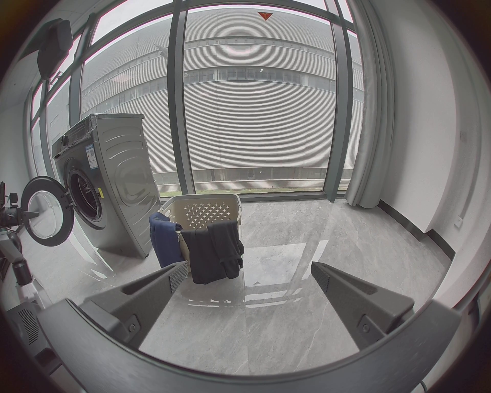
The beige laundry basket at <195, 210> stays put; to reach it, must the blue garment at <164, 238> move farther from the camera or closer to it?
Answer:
Farther.
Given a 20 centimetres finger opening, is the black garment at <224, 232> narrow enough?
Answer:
Yep.
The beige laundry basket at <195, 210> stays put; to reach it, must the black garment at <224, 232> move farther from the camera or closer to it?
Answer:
Farther.
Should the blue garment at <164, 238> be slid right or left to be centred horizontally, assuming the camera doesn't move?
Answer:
Right.
